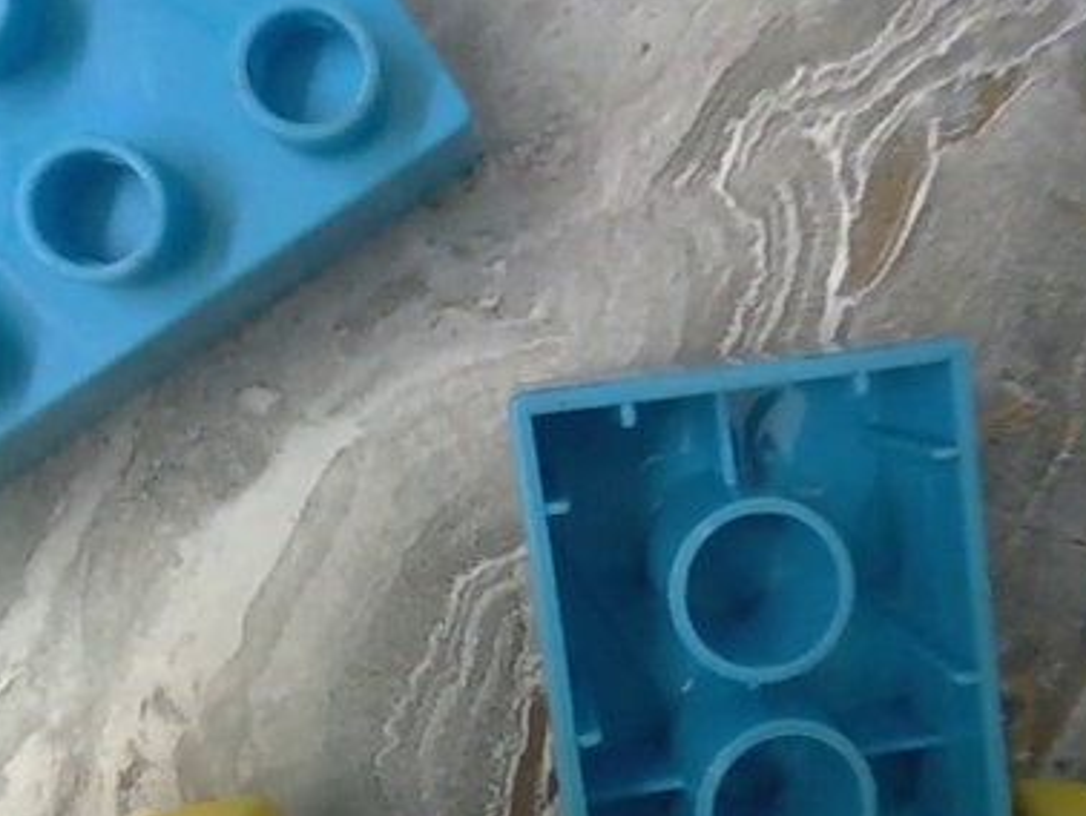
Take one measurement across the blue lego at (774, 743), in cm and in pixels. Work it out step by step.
Physical size ≈ 3.1 cm
Edges: (559, 767), (999, 718)
Apparent size = sqrt((999 - 559)^2 + (767 - 718)^2) = 443 px
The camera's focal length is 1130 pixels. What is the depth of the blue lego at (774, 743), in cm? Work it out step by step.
Distance from the camera = focal length * physical size / apparent size = 1130 * 3.1 / 443 = 7.9 cm
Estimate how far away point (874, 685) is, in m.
0.09
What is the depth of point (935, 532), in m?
0.08
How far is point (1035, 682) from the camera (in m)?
0.10
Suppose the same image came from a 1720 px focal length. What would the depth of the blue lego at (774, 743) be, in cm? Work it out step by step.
Distance from the camera = focal length * physical size / apparent size = 1720 * 3.1 / 443 = 12.0 cm
